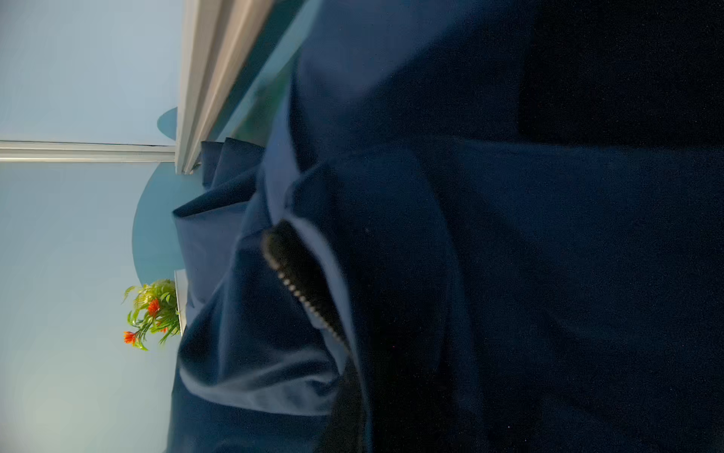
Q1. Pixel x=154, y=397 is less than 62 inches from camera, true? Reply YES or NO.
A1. YES.

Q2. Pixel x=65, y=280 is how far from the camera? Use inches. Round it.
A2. 22

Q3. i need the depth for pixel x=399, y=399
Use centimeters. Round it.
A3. 6

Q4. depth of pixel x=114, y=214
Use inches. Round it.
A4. 24

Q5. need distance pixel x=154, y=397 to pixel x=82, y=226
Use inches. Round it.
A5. 17

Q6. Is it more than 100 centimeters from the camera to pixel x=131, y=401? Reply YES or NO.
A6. NO.

